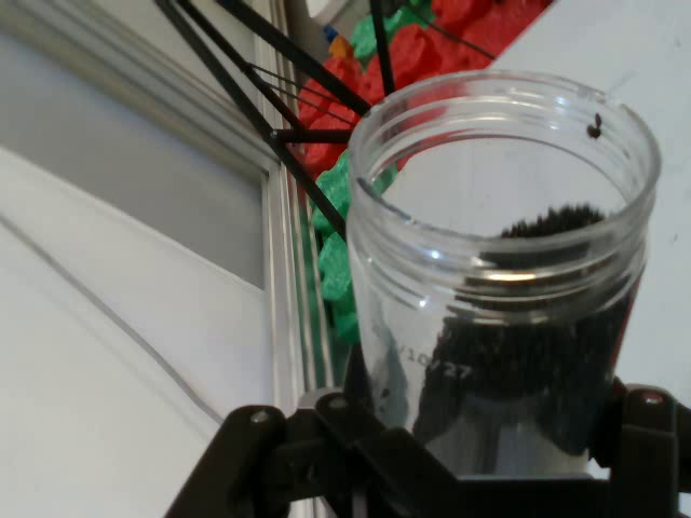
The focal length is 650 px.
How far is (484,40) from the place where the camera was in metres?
0.83

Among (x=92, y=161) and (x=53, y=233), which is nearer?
(x=53, y=233)

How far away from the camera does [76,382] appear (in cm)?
60.0

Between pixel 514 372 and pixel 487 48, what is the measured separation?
76.2cm

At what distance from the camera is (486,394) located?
0.437 ft

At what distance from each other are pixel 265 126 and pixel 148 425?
33.7 centimetres

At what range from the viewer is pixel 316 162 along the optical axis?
1.02 meters

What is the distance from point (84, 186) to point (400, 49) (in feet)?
1.62

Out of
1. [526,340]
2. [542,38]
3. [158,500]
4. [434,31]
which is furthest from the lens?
[434,31]

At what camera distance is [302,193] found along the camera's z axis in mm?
1004

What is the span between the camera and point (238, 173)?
1.05m

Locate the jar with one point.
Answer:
(501, 280)

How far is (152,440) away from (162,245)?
265 mm

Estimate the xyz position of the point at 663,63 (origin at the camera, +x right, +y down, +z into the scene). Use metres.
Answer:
(0.248, -0.153, 0.515)

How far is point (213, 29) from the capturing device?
0.84 metres

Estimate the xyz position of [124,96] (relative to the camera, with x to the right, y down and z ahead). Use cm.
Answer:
(-31.2, -23.0, 92.9)

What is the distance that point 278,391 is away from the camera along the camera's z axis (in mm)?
727

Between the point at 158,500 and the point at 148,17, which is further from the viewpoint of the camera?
the point at 148,17
